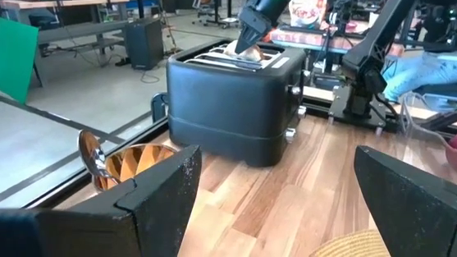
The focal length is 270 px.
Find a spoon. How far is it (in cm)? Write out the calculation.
Location: (93, 154)
Edge pixels: (79, 131), (104, 177)
Size in the image = sqrt((104 - 79)^2 + (177 - 131)^2) = 52 px
True size ≈ 5.4 cm
Depth = focal length * true size / size in the image = 270 * 5.4 / 52 = 28.0 cm
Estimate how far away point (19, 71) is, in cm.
251.7
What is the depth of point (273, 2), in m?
0.463
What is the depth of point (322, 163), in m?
0.498
